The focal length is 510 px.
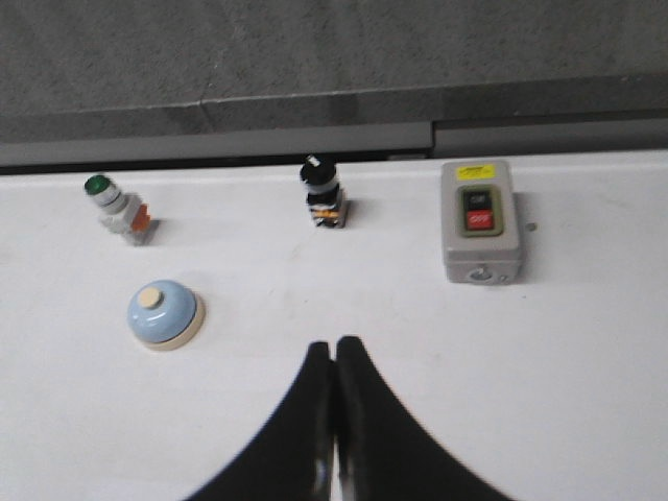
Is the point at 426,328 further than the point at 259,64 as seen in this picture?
No

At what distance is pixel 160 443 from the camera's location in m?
0.398

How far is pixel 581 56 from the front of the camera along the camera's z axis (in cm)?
44.2

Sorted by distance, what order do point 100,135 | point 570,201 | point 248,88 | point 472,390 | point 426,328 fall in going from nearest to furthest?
point 472,390
point 426,328
point 570,201
point 248,88
point 100,135

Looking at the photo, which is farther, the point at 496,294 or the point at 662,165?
the point at 662,165

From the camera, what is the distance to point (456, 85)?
1.474 ft

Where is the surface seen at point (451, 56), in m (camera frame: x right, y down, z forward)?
(0.111, -0.167, 0.477)

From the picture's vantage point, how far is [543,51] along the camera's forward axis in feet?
1.498

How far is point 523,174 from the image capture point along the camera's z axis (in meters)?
0.497

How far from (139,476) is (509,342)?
296mm

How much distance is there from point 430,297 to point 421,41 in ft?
0.825

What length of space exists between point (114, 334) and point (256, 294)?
0.134m

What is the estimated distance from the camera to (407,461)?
0.068m

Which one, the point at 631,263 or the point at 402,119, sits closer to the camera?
the point at 631,263

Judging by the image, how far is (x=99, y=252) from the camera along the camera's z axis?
53.9 cm

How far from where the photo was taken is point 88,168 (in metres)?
0.629

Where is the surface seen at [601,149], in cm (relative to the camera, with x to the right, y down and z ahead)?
(26.2, -8.6, 50.2)

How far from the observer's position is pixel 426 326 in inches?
16.44

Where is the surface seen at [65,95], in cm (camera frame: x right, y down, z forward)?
(-28.6, -15.4, 55.8)

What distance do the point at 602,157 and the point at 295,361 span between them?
0.345 metres

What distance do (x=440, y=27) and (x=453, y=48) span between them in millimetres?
40

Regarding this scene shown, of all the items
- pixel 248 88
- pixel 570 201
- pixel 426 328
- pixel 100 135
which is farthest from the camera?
pixel 100 135

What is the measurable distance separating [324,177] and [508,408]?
234mm
